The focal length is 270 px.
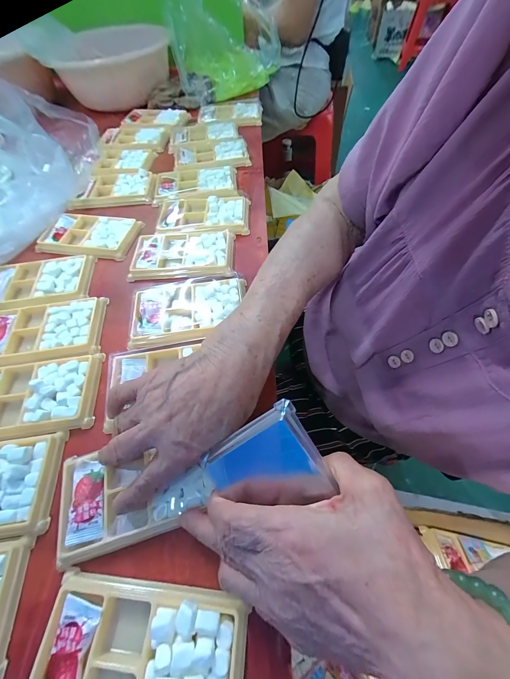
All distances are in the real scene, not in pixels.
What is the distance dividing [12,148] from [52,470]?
1.829 feet

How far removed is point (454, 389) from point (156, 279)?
1.122ft

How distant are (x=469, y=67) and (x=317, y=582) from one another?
11.09 inches

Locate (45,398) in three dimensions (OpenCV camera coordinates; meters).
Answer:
(-0.204, 0.057, 0.263)

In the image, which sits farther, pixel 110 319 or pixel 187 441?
pixel 110 319

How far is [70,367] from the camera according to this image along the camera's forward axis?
278 mm

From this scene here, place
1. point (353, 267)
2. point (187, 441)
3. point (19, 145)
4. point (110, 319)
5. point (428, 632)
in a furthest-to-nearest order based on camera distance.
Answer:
point (19, 145), point (110, 319), point (353, 267), point (187, 441), point (428, 632)

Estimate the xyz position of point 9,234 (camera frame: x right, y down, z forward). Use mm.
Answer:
(-328, -140, 362)

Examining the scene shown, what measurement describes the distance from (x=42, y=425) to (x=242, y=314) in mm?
216

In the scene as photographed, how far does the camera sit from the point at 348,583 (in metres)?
0.127

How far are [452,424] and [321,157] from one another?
4.291 ft

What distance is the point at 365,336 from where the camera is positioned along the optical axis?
0.896ft

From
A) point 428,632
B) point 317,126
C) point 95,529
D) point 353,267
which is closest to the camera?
point 428,632

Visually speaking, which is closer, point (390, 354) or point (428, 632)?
point (428, 632)

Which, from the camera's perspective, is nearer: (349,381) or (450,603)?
(450,603)

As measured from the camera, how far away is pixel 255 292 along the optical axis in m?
0.234

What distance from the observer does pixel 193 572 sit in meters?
0.198

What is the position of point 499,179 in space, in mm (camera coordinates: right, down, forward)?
(143, -94, 158)

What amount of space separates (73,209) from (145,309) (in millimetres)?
271

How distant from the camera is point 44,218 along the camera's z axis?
1.351 ft

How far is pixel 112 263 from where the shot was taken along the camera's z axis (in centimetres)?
37.8

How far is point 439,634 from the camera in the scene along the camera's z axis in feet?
0.371

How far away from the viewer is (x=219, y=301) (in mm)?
314
